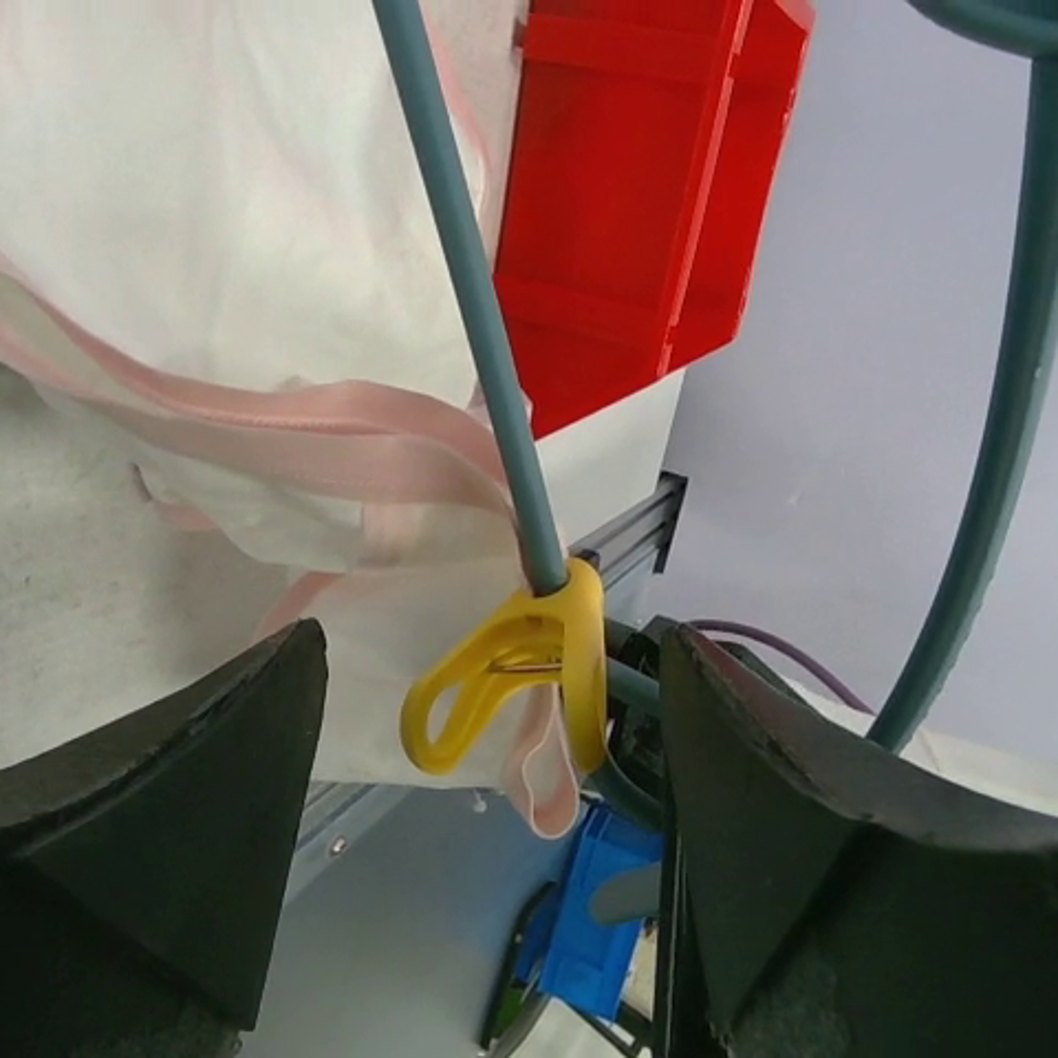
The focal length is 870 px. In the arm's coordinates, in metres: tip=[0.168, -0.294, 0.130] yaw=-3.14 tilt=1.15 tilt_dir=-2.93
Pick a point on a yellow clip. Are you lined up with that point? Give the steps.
Yellow clip: at (536, 640)
Going straight down, the gripper lands at: (38, 476)
Gap right in the picture ≈ 0.009 m
Gap up in the picture ≈ -0.008 m
Picture right, in the arm's axes = (cos(yaw), sin(yaw)) = (cos(-3.14), sin(-3.14)) = (-1.000, -0.002)
Picture up, in the arm's axes = (-sin(yaw), cos(yaw)) = (0.002, -1.000)
Move = gap right × picture right + gap up × picture up = 0.009 × (-1.000, -0.002) + (-0.008) × (0.002, -1.000) = (-0.009, 0.008) m
Target = tip + move = (0.168, -0.294) + (-0.009, 0.008) = (0.159, -0.286) m
Length of the move = √((-0.009)² + 0.008²) = 0.012 m
Lined up (within 0.02 m)? 0.012 < 0.02, so yes
